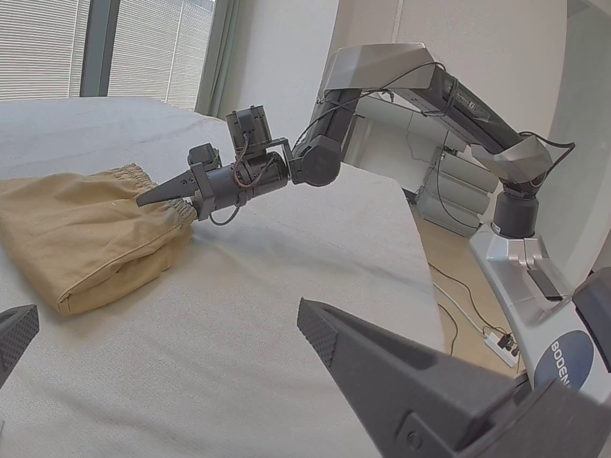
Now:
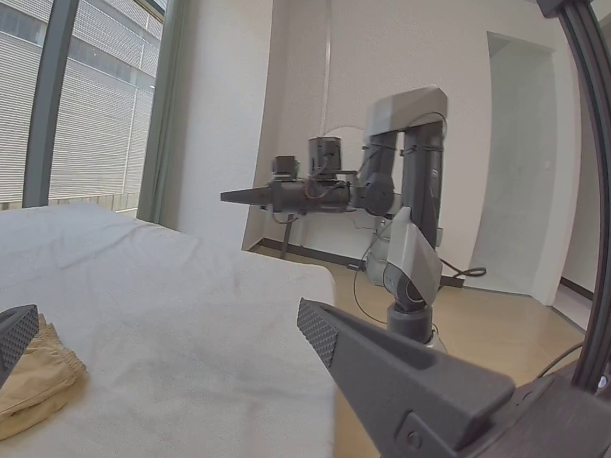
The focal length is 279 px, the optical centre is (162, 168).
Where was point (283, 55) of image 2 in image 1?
out of view
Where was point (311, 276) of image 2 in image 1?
[386, 185]
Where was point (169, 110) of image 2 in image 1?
[233, 9]
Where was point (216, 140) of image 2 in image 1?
[282, 45]
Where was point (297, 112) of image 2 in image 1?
[367, 28]
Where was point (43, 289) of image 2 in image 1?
[121, 158]
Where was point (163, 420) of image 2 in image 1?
[285, 285]
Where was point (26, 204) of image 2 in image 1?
[84, 97]
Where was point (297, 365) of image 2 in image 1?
[395, 253]
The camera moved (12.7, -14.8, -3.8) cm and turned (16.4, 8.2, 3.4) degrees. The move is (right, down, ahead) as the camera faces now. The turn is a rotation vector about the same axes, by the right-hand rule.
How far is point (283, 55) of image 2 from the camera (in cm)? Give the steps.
In image 1: out of view, so can't triangulate
Estimated depth ~ 239.6 cm
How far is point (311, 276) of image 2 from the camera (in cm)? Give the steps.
In image 1: (386, 185)
Lens distortion: too large to triangulate
Estimated depth ~ 98.6 cm
